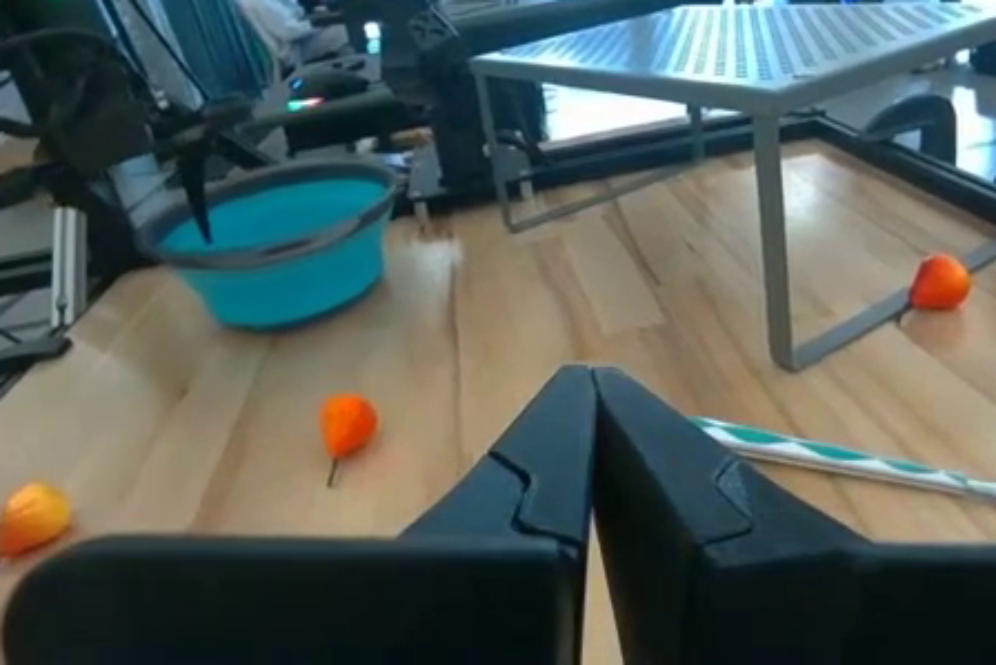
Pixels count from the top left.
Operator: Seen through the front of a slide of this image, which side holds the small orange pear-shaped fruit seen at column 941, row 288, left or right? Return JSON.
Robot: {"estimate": "right"}
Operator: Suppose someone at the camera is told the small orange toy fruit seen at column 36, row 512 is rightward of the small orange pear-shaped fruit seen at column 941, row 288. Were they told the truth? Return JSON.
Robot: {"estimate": "no"}
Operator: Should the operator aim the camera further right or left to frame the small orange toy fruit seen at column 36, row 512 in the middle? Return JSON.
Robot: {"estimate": "left"}
